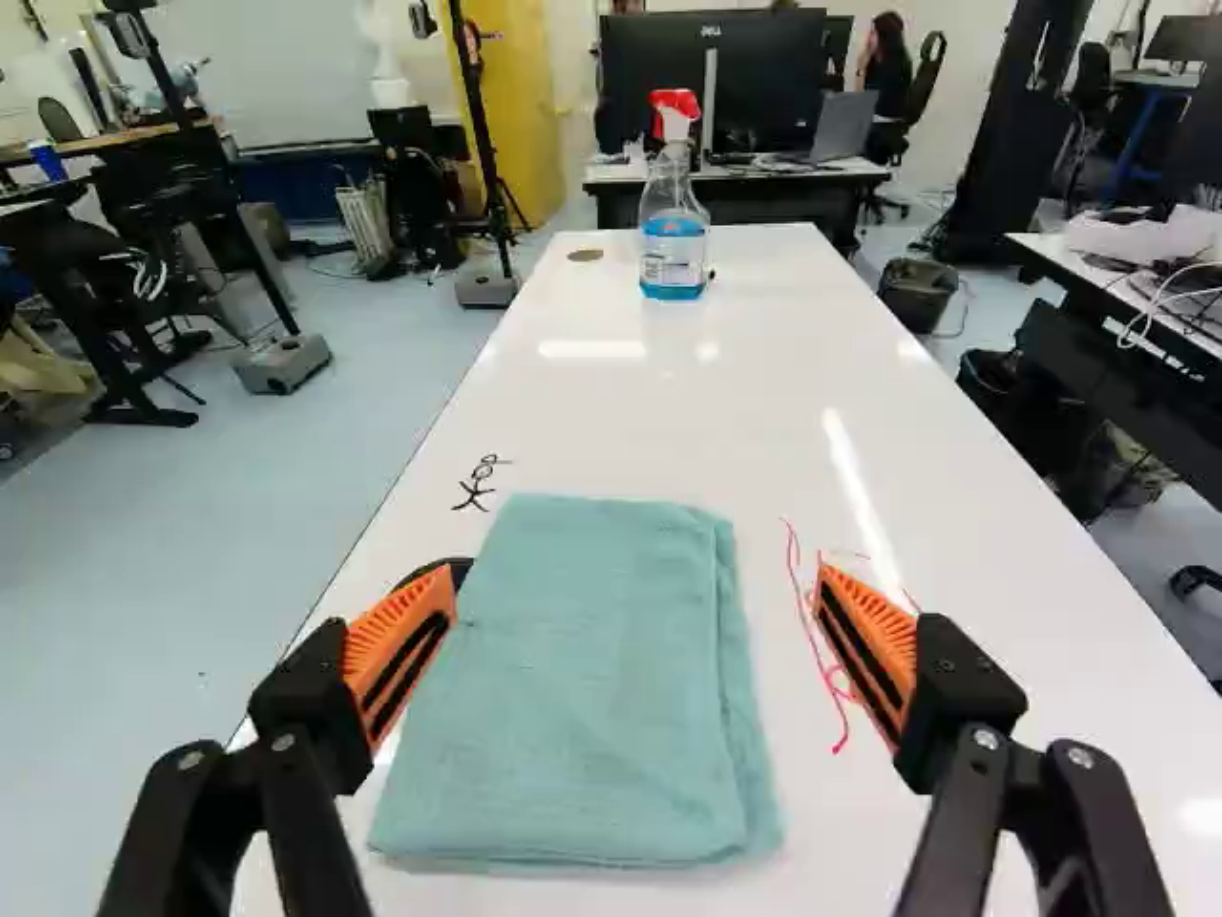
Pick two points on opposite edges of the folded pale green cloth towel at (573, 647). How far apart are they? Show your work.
True span ≈ 24.2 cm
Endpoints: (571, 497), (576, 865)
Span in the image = √((576 - 571)² + (865 - 497)²) = 368 px
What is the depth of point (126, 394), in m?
1.894
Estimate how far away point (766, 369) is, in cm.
55.5
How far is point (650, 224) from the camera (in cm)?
69.2
